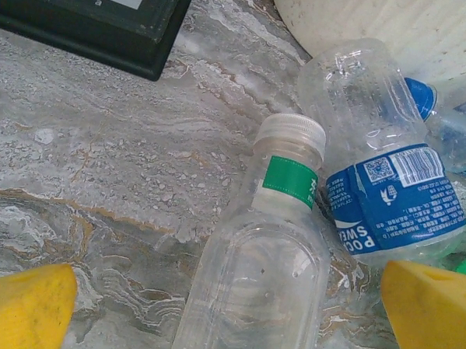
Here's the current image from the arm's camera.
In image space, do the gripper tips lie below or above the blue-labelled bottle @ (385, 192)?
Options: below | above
below
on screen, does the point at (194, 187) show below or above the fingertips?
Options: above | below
above
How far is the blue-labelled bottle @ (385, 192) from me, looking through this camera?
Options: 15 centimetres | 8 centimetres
15 centimetres
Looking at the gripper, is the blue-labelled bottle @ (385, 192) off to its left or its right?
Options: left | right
right
